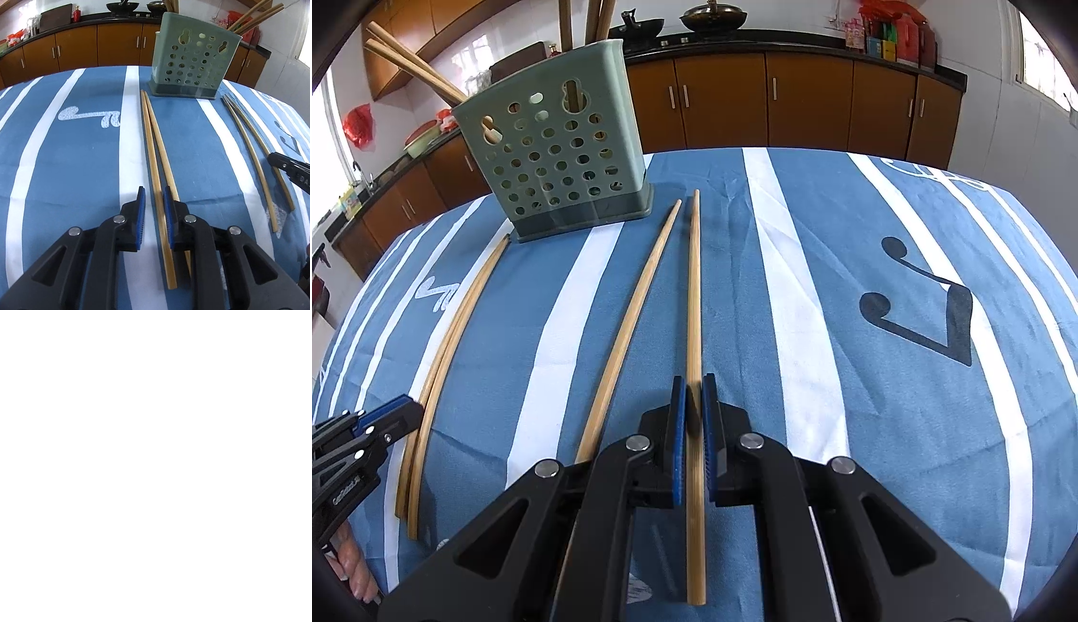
If you measured from the camera, how much farther would point <632, 70> be than the striped blue tablecloth seen at <910, 230>?
~0.72 meters

What's the length of the vector from the striped blue tablecloth seen at <910, 230> to point <729, 267>?
~0.17 meters

Looking at this photo, is point <512, 476> or point <629, 125> farther from where the picture was taken?
point <629, 125>

I want to know how far point <729, 267> is from the camera.
~0.18 meters

Which is farther out, point <704, 500> or point <842, 143>?
point <842, 143>

